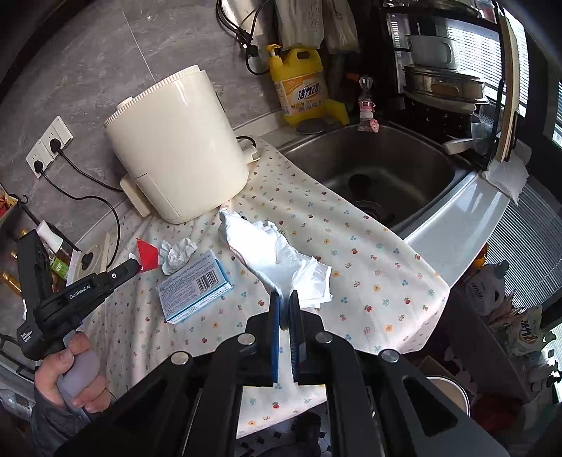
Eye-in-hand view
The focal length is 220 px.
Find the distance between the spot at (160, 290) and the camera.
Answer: The spot at (160, 290) sits about 10.8 in away.
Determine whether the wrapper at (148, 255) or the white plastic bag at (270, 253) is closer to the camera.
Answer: Going with the white plastic bag.
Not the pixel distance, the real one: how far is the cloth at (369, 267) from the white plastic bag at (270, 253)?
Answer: Best guess: 5.6 in.
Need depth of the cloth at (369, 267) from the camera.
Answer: 9.2 in from the camera.
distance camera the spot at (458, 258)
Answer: About 8.3 in from the camera.
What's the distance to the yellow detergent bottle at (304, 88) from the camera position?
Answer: Depth: 17.7 in.
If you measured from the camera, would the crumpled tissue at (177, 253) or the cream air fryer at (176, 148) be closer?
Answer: The cream air fryer, by the look of it.
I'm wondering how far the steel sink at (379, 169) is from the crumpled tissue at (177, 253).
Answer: That's roughly 20.6 in.
